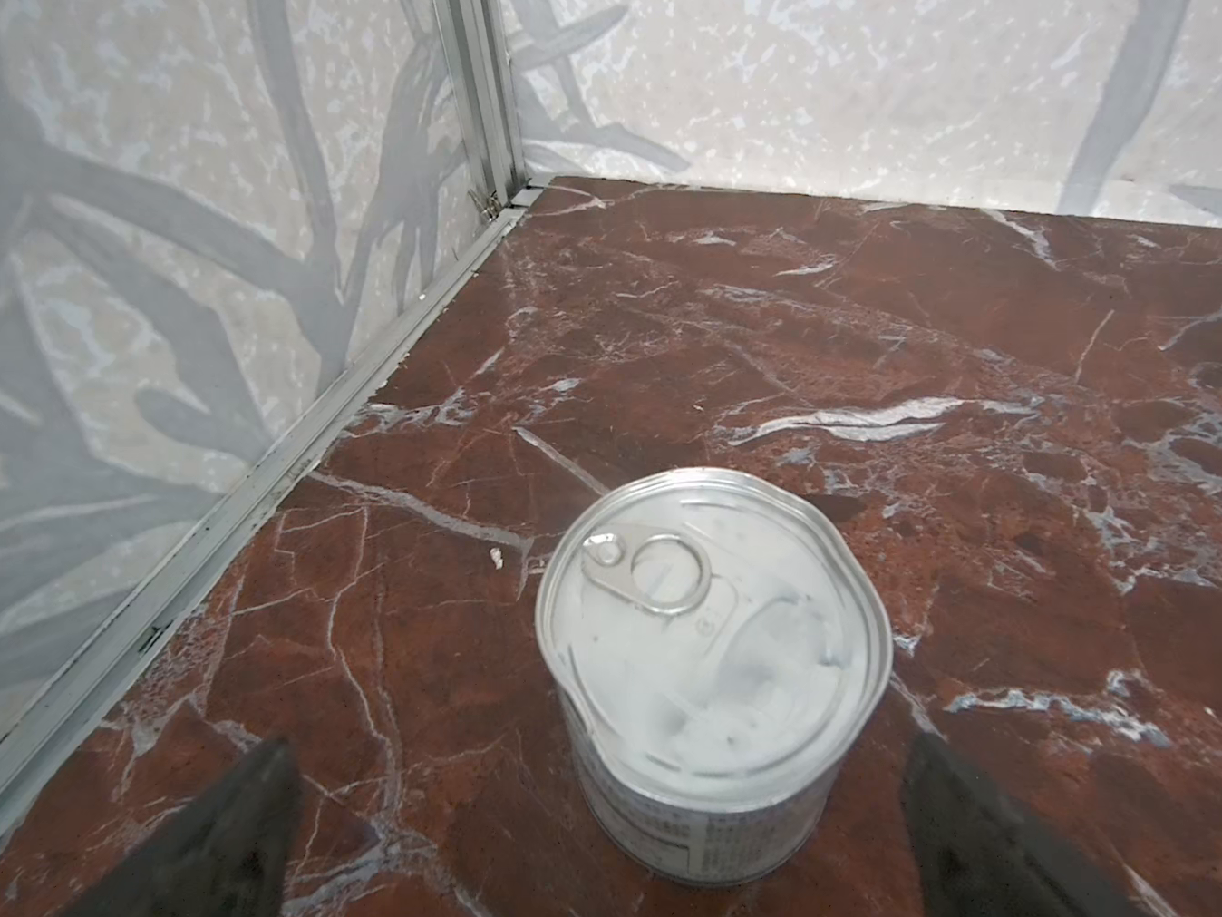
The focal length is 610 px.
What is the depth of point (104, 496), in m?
0.268
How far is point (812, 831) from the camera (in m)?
0.156
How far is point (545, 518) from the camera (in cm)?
23.5
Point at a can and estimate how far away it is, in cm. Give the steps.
Location: (714, 634)
Edges: (539, 589), (850, 746)
Apparent size = sqrt((850 - 539)^2 + (746 - 589)^2) = 348 px
Physical size: about 7.0 cm
Distance from the camera = focal length * physical size / apparent size = 610 * 7.0 / 348 = 12.3 cm
